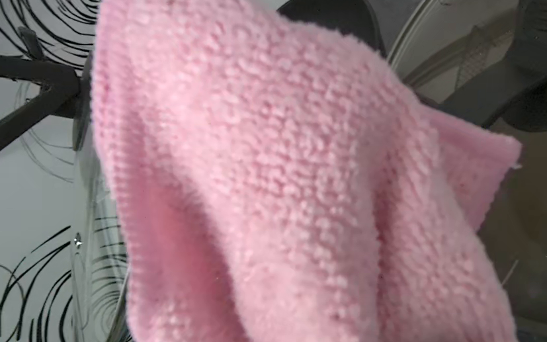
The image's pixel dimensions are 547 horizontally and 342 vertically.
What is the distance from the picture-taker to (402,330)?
79 millimetres

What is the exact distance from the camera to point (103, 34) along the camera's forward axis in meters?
0.088

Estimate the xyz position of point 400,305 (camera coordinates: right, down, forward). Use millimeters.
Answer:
(24, 23, 79)

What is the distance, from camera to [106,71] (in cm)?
8.9

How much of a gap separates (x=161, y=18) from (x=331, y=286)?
0.053 m

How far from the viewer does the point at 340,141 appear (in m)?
0.074

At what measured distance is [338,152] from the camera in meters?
0.074

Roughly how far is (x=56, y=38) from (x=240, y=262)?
2.519 ft

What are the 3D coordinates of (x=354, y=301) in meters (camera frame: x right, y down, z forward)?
(0.014, 0.020, 0.073)

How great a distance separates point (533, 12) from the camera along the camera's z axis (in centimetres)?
22.1

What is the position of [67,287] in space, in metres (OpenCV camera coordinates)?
(-0.306, 0.166, 0.749)

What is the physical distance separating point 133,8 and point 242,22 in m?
0.021

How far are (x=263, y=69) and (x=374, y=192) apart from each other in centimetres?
2.8

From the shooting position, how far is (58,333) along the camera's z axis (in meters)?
0.743

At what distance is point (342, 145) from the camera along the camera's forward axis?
0.074 metres

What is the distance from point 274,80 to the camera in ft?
0.252

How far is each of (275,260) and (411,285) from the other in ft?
0.082
